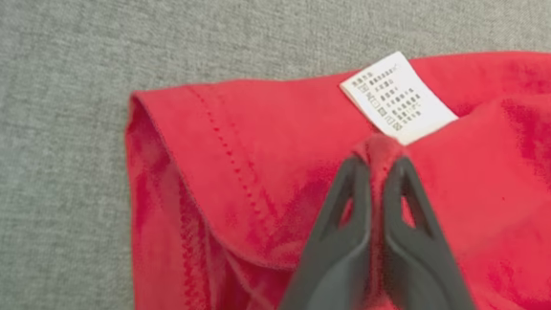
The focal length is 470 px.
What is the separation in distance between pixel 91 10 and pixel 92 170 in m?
0.043

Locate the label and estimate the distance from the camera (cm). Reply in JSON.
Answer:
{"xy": [399, 98], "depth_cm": 15.3}

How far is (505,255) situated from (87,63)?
5.64 inches

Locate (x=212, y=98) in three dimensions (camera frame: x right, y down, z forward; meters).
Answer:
(-0.016, -0.015, 0.132)

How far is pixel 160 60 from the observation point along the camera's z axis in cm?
13.3

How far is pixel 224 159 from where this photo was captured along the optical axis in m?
0.126

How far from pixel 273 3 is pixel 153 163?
0.207 ft

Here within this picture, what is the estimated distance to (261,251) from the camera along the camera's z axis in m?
0.119

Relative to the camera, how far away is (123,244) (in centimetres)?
11.9

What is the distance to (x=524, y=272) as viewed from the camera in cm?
15.6

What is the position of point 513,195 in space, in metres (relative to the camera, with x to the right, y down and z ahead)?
(0.077, 0.014, 0.143)

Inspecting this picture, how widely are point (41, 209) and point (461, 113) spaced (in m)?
0.128

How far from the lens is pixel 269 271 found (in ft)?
0.383

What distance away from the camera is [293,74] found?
145 mm

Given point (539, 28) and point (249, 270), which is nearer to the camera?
point (249, 270)

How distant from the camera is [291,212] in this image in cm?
12.5
